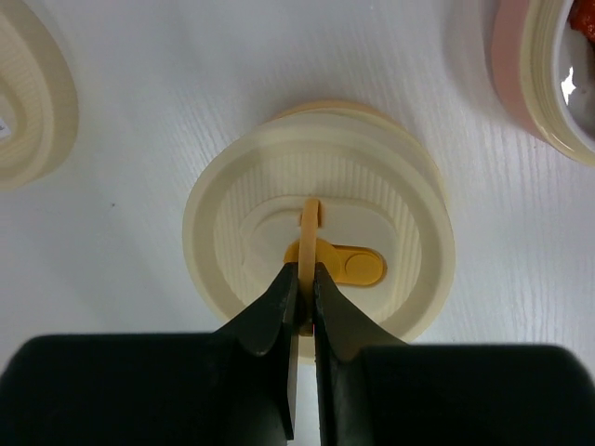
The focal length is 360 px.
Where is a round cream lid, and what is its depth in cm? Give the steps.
Pixel: (38, 95)
Edges: (39, 20), (39, 177)
Size in pixels = 177 - 20 = 157 px
Actual size: about 8.4 cm
Depth = focal length * actual size / size in pixels = 360 * 8.4 / 157 = 19.3 cm
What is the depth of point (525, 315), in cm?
24.7
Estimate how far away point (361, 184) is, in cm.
14.2
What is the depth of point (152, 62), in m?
0.19
